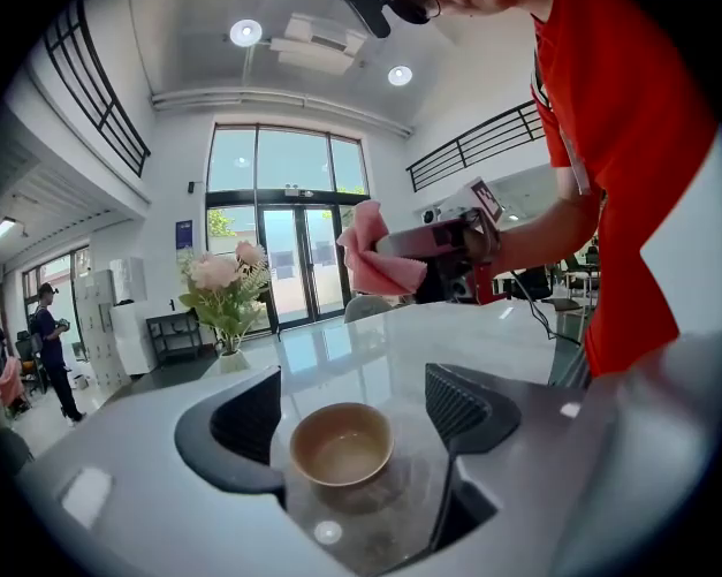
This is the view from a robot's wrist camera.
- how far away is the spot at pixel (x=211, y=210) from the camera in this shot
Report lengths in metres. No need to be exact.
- 2.36m
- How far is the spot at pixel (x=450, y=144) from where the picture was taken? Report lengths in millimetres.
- 3189mm
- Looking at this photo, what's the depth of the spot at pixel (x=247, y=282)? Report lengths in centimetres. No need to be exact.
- 26cm
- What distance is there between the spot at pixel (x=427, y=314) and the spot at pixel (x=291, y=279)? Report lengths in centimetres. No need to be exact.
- 299cm
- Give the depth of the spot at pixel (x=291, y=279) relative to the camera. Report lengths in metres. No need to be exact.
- 3.23m
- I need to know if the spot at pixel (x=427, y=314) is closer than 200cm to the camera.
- yes
